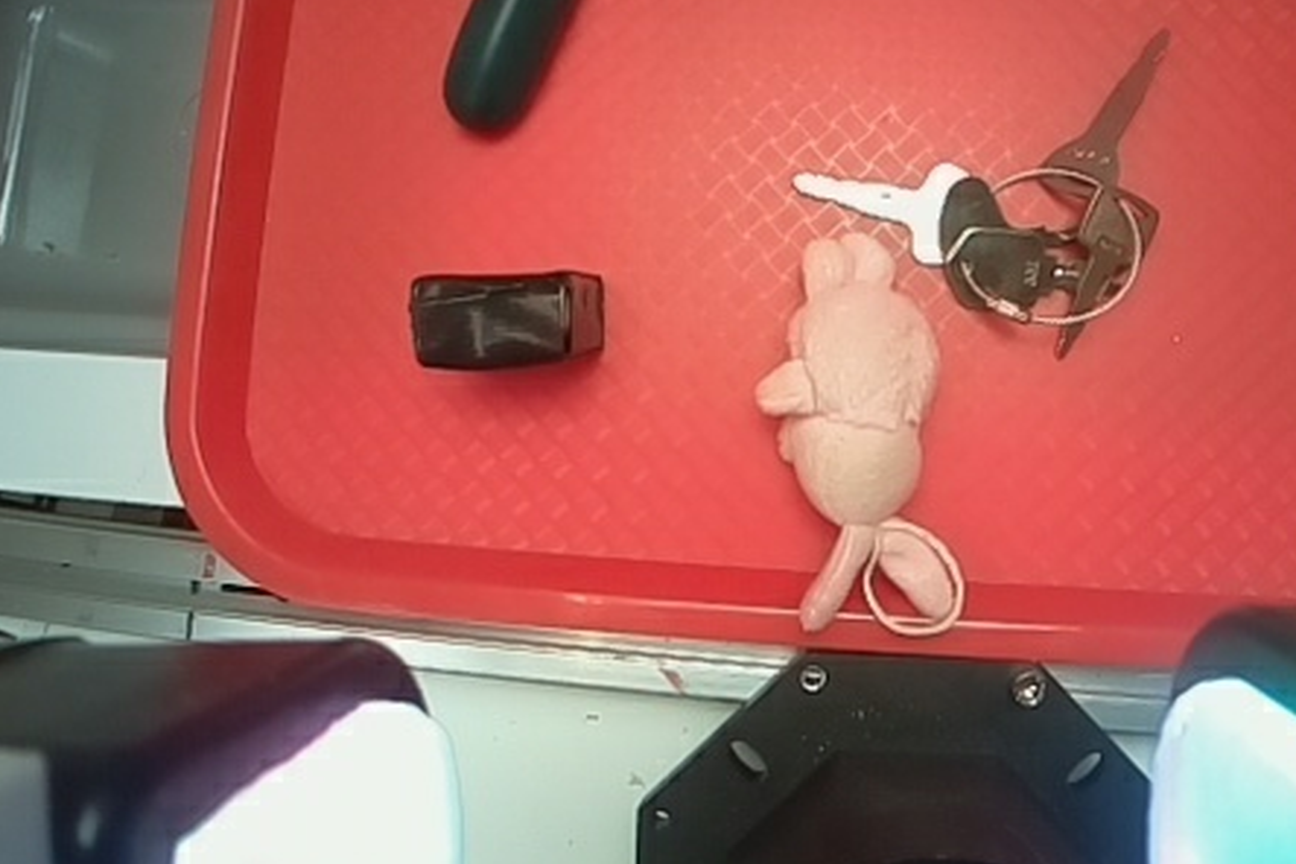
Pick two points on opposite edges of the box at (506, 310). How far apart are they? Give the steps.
Actual span ≈ 2.6 cm
Edges: (505, 276), (508, 370)
Span in the image = √((508 − 505)² + (370 − 276)²) = 94 px
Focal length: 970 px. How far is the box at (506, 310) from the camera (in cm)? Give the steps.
Depth = focal length × actual span ÷ span in the image = 970 × 2.6 ÷ 94 = 26.8 cm
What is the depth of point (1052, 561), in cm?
28.5
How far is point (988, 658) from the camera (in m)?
0.268
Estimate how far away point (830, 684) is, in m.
0.267
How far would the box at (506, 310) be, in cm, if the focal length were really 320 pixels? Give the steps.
Depth = focal length × actual span ÷ span in the image = 320 × 2.6 ÷ 94 = 8.9 cm
